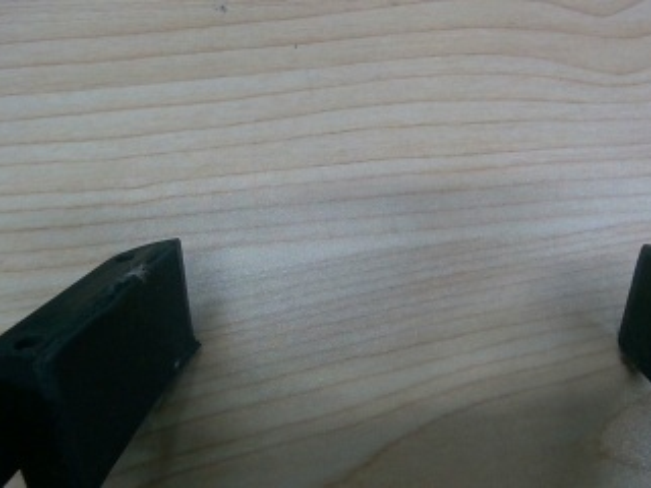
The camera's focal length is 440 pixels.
[request] Give the 3D distance separating pixel 9,94 and pixel 169,141. In mm, please.
[reply] Approx. 51 millimeters.
[request] Calculate the distance from pixel 45,175 to pixel 222,192. In mm, please.
[reply] Approx. 46 millimeters.
[request] What is the distance between the camera and pixel 45,175, in mm?
[reply] Approx. 117 millimeters.
[request] How long would a straight line from pixel 318,210 to pixel 3,328 be, in mm?
[reply] Approx. 73 millimeters.
[request] Say the depth of pixel 222,192. In mm, please.
[reply] Approx. 111 millimeters.
[request] Depth estimate for pixel 169,141, please. In mm, please.
[reply] Approx. 119 millimeters.
[request] What's the z-distance of pixel 3,328 from the camera, in mm?
[reply] Approx. 100 millimeters.
